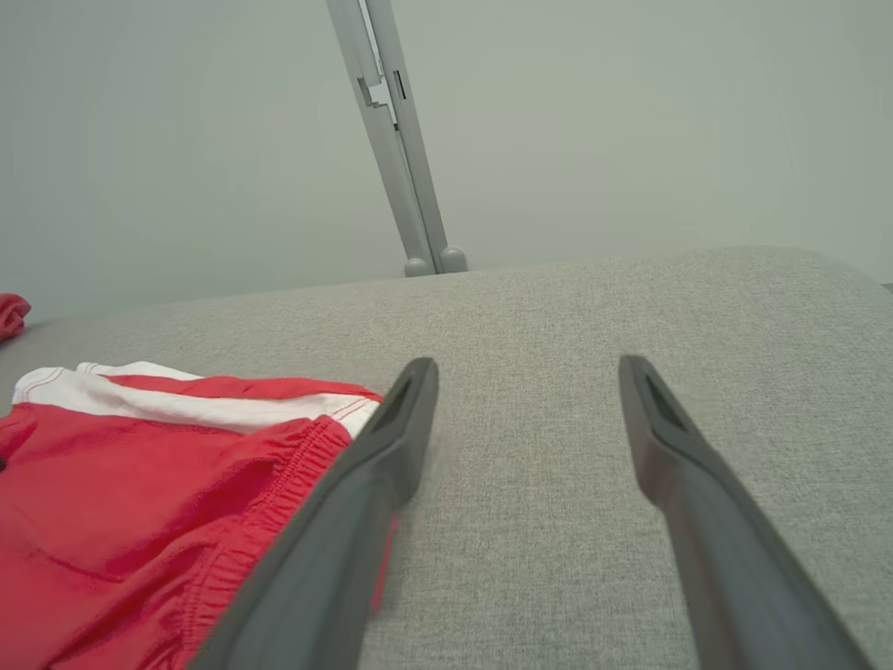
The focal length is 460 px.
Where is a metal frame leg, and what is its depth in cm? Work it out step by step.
Pixel: (392, 130)
Edges: (370, 143), (419, 128)
Size in pixels = √((419 − 370)² + (143 − 128)²) = 51 px
Physical size ≈ 7.0 cm
Depth = focal length × physical size ÷ size in pixels = 460 × 7.0 ÷ 51 = 63.1 cm
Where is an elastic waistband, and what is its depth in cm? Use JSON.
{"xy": [280, 475], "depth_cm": 20.9}
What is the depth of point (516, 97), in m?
0.597
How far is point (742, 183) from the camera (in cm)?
66.0
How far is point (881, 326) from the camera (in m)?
0.285
